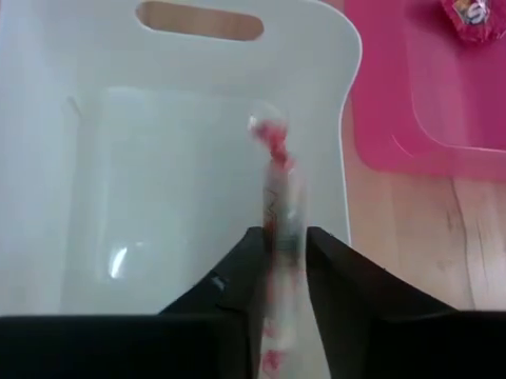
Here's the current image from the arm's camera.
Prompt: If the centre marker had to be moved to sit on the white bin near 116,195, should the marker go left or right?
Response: left

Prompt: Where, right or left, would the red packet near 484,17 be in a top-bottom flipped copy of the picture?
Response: right

